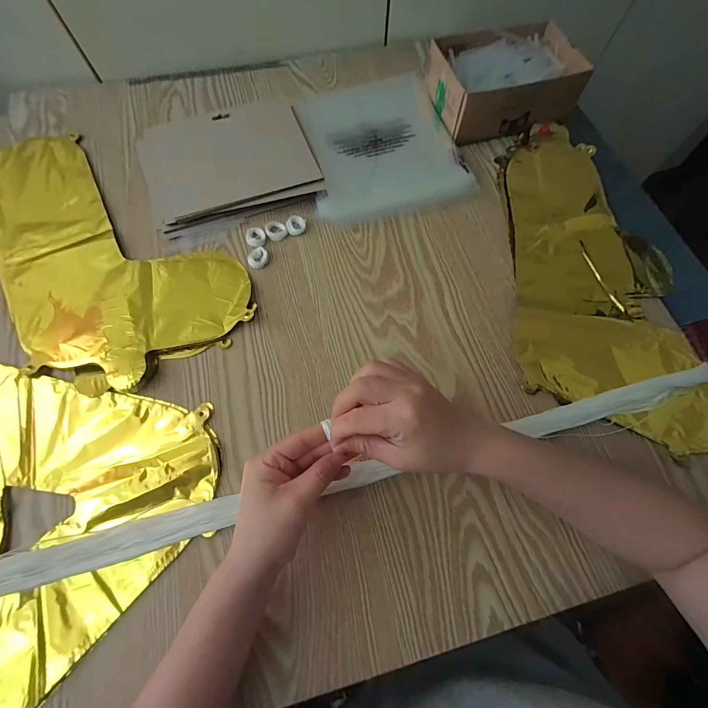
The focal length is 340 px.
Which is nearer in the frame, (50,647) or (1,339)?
(50,647)

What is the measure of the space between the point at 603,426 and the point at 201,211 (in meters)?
0.528

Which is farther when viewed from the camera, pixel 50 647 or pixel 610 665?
pixel 610 665

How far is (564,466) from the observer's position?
0.950ft

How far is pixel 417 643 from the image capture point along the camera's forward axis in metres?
0.286

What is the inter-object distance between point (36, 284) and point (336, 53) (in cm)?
58.0

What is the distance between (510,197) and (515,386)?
26.8cm

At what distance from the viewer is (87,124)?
0.501 meters

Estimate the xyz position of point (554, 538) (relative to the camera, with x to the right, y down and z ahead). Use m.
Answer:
(0.186, 0.171, 0.315)

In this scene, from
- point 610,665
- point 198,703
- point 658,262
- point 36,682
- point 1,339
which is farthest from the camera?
point 610,665

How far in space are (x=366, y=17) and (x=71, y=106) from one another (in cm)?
49.4

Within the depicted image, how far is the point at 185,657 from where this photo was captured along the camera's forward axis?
8.99 inches

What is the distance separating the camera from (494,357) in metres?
0.380

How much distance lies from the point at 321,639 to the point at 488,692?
0.135m

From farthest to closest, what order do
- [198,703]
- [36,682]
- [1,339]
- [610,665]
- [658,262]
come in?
[610,665], [658,262], [1,339], [36,682], [198,703]

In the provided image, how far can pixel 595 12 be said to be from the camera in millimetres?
690

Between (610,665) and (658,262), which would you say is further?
(610,665)

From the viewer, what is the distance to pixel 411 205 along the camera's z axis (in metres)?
0.456

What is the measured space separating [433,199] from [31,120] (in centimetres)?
60.0

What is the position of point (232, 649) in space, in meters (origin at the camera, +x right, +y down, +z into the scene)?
(-0.085, 0.206, 0.237)

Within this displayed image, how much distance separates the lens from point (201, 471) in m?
0.329

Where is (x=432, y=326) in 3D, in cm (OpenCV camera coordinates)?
(9.0, -3.1, 39.2)

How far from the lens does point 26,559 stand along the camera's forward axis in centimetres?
29.3
